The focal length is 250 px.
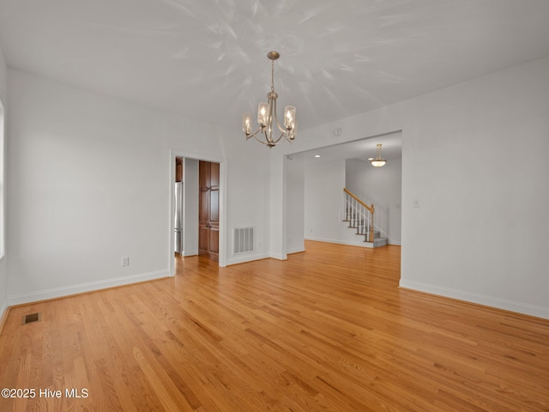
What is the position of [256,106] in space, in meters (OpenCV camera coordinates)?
(-0.29, -1.66, 4.20)

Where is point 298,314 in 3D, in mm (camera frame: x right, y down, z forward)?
(271, 1245, 2879)

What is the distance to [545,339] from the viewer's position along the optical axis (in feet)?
7.83

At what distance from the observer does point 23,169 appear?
3.15 m

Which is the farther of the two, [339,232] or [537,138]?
[339,232]

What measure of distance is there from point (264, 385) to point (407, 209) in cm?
325

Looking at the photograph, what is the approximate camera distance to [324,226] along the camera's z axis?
9016 millimetres

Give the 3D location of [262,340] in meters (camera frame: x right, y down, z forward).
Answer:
(-0.11, 1.24, 2.32)

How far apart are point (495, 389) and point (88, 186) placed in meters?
4.84

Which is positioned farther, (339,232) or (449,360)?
(339,232)

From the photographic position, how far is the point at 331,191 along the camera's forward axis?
8859mm

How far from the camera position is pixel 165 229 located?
173 inches

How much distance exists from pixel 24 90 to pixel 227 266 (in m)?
4.03

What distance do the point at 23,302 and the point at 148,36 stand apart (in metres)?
3.51

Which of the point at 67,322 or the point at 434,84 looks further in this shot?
the point at 434,84

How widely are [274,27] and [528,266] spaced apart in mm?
3828

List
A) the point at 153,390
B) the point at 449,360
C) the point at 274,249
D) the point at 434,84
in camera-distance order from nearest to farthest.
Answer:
the point at 153,390
the point at 449,360
the point at 434,84
the point at 274,249

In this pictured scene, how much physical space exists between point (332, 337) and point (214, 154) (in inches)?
155

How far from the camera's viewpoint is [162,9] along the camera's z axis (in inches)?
84.0

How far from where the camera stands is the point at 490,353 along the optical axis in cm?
214

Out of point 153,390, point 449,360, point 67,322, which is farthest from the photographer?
point 67,322

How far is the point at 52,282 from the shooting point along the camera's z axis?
3.34 m

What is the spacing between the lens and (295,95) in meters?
3.73
